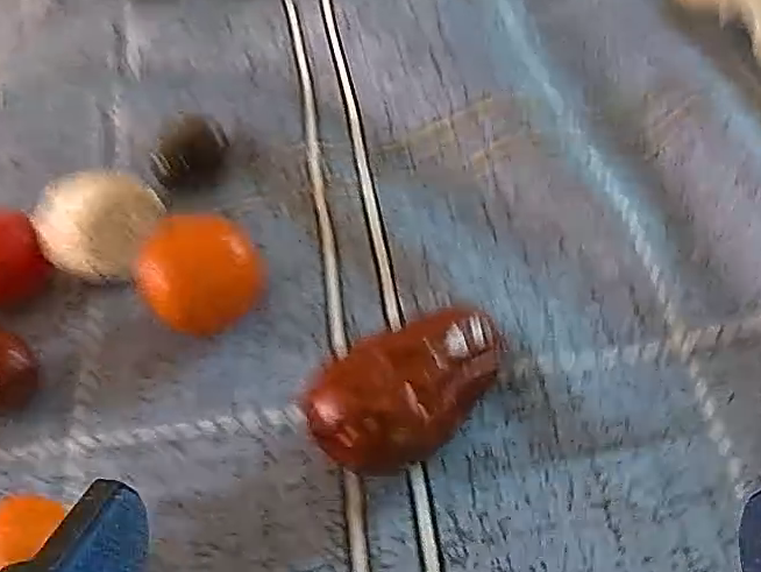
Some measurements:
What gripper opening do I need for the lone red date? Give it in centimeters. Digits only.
2.8
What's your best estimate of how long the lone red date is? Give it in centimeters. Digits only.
4.5
